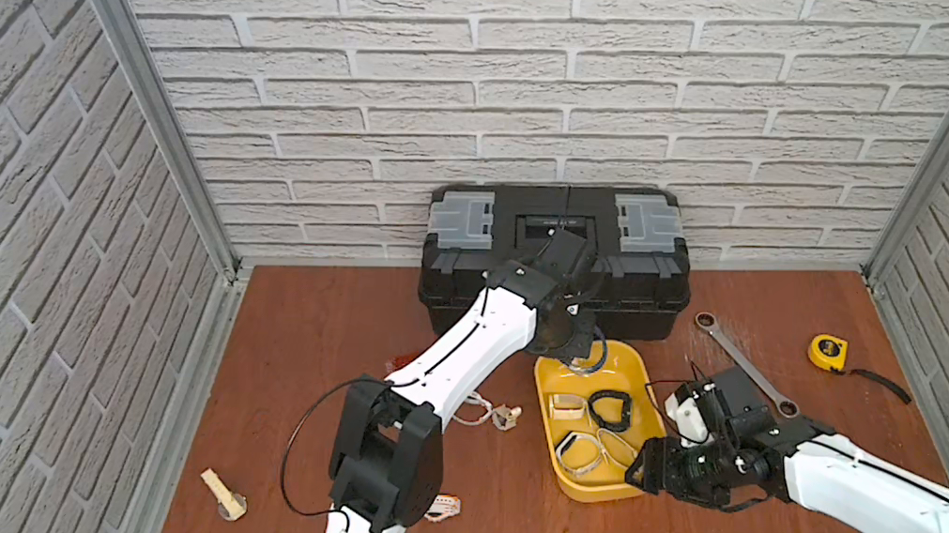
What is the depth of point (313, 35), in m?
0.94
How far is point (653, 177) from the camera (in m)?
1.14
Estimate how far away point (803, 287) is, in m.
1.22
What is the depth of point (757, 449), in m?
0.66
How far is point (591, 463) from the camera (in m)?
0.97
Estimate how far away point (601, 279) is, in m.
1.00
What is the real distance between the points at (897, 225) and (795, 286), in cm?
19.2
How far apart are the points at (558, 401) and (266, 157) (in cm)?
61.3
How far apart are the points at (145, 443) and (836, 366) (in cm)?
107.2
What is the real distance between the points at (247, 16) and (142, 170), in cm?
27.6
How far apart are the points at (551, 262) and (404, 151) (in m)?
0.42
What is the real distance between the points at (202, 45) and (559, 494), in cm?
80.4
